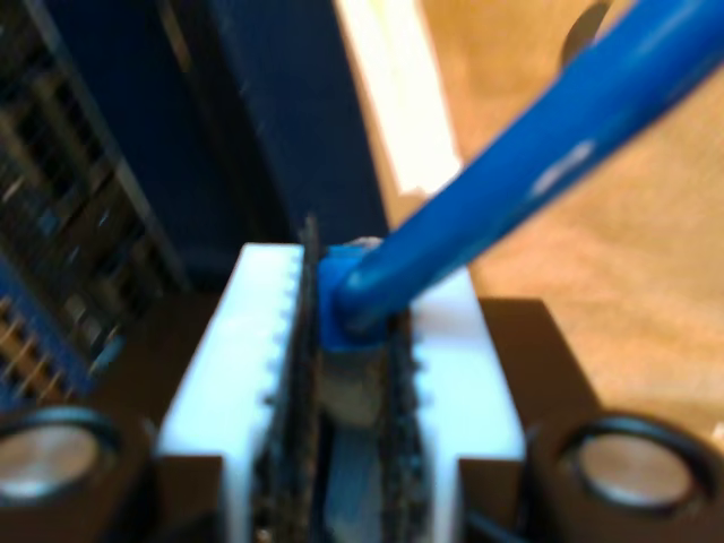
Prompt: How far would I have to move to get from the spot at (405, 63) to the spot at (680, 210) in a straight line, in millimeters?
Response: approx. 186 mm

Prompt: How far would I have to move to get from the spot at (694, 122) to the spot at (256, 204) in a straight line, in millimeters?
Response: approx. 317 mm

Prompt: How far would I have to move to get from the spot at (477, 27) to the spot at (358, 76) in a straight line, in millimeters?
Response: approx. 83 mm

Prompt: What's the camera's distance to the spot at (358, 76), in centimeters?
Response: approx. 42.4 cm

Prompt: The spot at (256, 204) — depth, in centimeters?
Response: approx. 54.8 cm

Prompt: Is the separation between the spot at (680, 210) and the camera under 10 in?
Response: no

